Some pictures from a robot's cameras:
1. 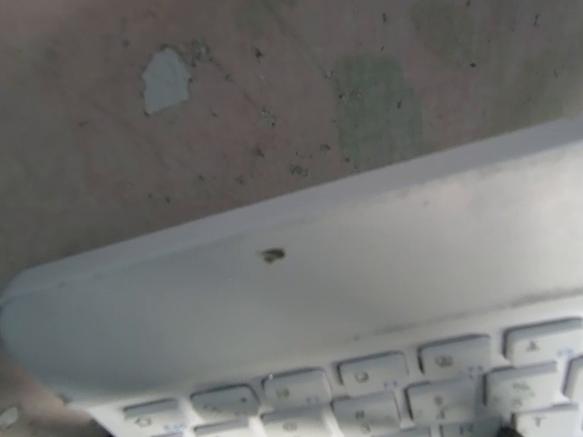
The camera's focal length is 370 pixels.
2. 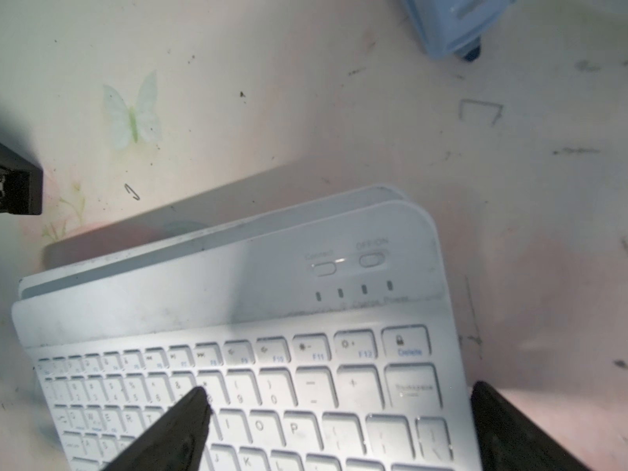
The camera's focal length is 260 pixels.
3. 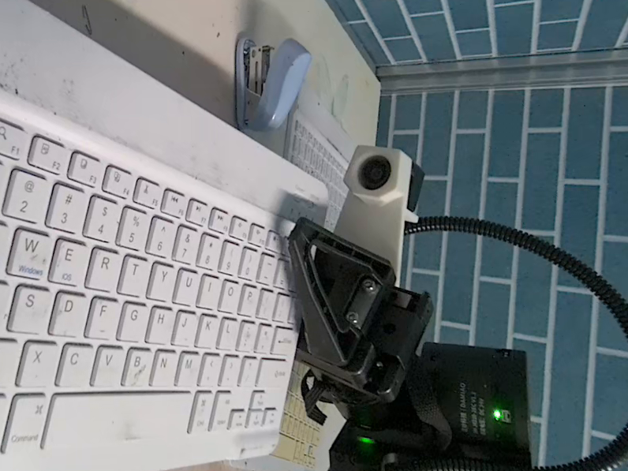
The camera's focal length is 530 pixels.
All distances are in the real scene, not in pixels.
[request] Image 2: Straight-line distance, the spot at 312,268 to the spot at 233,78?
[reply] Straight line: 8.9 cm.
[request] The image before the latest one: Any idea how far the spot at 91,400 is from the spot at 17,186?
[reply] Close to 13.0 cm.
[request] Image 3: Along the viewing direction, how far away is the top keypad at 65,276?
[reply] Around 16.8 cm.
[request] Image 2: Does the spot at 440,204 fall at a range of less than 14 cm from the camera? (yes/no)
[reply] Yes.
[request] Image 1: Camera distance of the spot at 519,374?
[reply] 7.2 cm or so.
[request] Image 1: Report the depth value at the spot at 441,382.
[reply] The camera is 7.5 cm from the spot at 441,382.
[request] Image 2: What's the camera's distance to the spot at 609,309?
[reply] Close to 7.7 cm.
